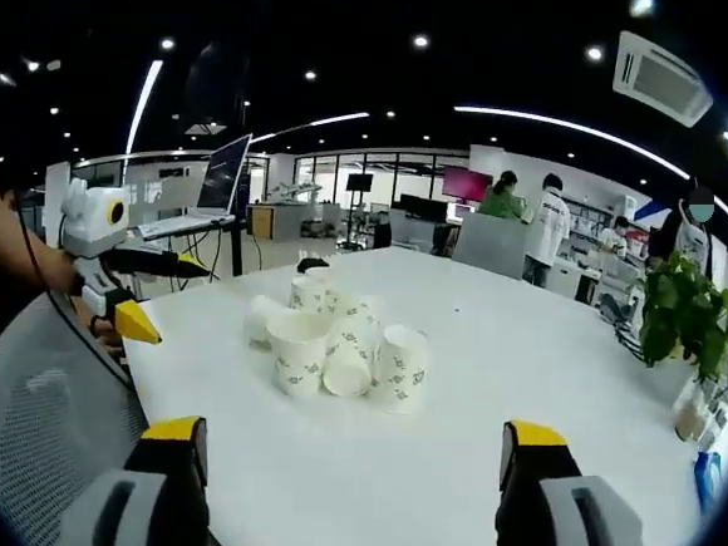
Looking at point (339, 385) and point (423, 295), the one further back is point (423, 295).
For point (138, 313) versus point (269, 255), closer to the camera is point (138, 313).
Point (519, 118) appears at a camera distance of 324 centimetres.
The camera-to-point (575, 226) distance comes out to 366 centimetres.
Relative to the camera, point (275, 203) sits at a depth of 500 centimetres.
